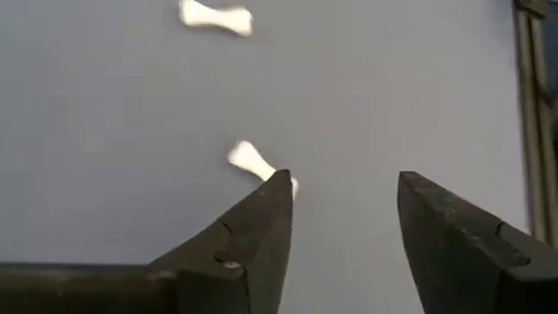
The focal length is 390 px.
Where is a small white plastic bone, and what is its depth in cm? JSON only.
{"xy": [232, 18], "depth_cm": 14.2}
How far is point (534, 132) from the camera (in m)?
0.198
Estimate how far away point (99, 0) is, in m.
0.129
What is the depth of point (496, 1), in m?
0.218
